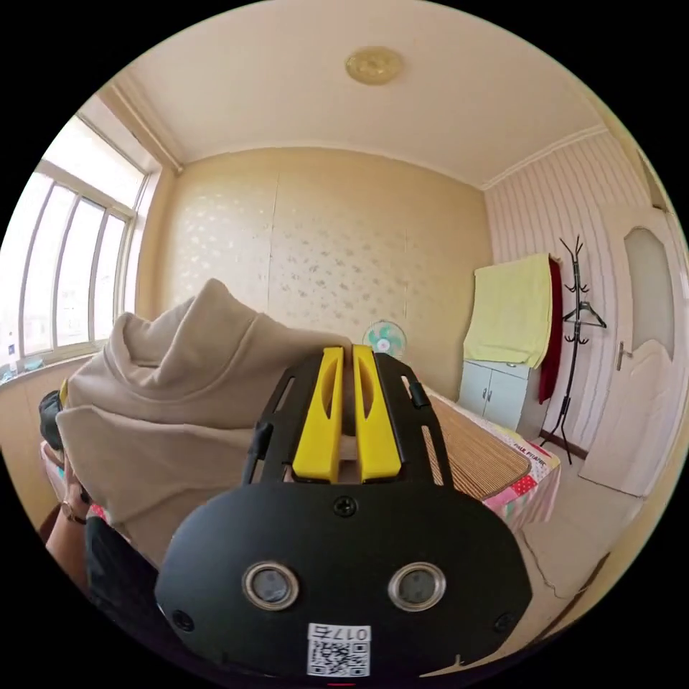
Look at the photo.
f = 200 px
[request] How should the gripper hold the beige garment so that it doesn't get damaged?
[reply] Pinch a thick fold of the fabric gently and lift it slowly so it doesn't stretch or snag.
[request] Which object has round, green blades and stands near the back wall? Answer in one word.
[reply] Fan
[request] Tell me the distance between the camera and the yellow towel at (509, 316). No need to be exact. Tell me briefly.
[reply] The yellow towel at (509, 316) sits about 6 feet away.
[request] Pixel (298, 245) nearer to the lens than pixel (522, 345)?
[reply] no
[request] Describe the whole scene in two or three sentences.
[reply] A black gripper with yellow fingers is holding a beige garment in a bedroom, with a person's arm visible at the left. Behind it are a bed with a woven mat, a pale cabinet draped with a yellow cloth, and a black coat stand beside a white door. A window lets in light on the left, and a round lamp is fixed to the ceiling.
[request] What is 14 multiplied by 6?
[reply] 84
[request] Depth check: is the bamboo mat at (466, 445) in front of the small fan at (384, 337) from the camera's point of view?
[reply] yes
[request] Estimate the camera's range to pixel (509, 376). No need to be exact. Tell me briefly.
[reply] About 5 feet from the camera.
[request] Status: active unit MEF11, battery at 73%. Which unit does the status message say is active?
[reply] MEF11
